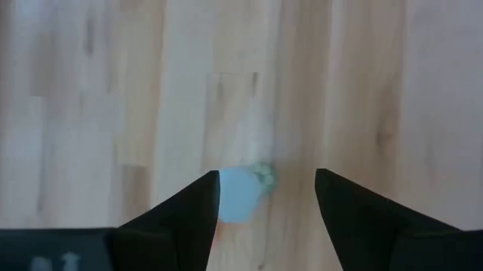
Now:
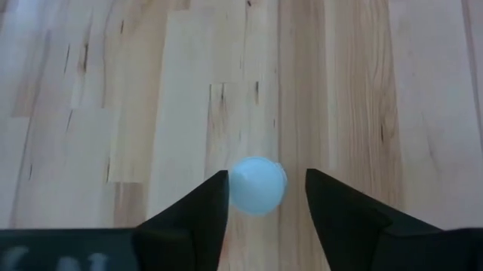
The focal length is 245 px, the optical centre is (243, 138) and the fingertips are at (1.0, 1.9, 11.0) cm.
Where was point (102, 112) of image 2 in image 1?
[108, 95]
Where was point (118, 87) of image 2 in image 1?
[122, 71]
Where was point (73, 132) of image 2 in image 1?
[84, 113]
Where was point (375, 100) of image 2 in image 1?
[377, 99]
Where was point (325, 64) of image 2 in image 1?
[328, 58]
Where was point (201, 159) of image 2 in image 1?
[199, 148]
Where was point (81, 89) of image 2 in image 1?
[89, 70]
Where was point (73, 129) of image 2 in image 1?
[83, 110]
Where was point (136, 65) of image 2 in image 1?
[138, 49]
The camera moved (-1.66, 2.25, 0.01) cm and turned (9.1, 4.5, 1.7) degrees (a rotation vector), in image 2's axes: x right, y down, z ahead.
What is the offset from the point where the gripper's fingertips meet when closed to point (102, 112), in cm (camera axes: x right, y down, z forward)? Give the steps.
Match in image 1: (108, 95)
Lens distortion: small
With the camera's turn undone = (108, 95) rotated by (-9.1, -4.5, -1.7) degrees = (83, 138)
Shift in y = 138 - 112 = 26 px
Pixels from centre = 138 - 138 = 0 px
Depth = (focal length * move down - pixels from centre * move ahead) / shift = (245 * 2.25 - 0 * 0.01) / 26 = (551.25 - 0) / 26 = 551.25 / 26 = 21.2 cm
Right of the camera = (x - centre x) * depth / focal length = (102 - 243) * 21.2 / 245 = -12.2 cm
Down from the camera = (y - centre y) * depth / focal length = (112 - 138) * 21.2 / 245 = -2.2 cm
From the fingertips = (right, down, depth) - fingertips = (-12.2, -2.2, 21.2) - (1.0, 1.9, 11.0) = (-13.2, -4.1, 10.2) cm
If I closed now, would that point be between the fingertips? no
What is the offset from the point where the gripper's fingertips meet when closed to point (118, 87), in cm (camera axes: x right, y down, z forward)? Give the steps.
Match in image 1: (122, 71)
Lens distortion: small
With the camera's turn undone = (122, 71) rotated by (-9.1, -4.5, -1.7) degrees = (100, 113)
Shift in y = 113 - 87 = 26 px
Pixels from centre = 113 - 138 = -25 px
Depth = (focal length * move down - pixels from centre * move ahead) / shift = (245 * 2.25 - (-25) * 0.01) / 26 = (551.25 - (-0.25)) / 26 = 551.5 / 26 = 21.2 cm
Right of the camera: about -11.0 cm
Down from the camera: about -4.4 cm
From the fingertips = (right, down, depth) - fingertips = (-11.0, -4.4, 21.2) - (1.0, 1.9, 11.0) = (-12.0, -6.3, 10.2) cm
If I closed now, would that point be between the fingertips? no
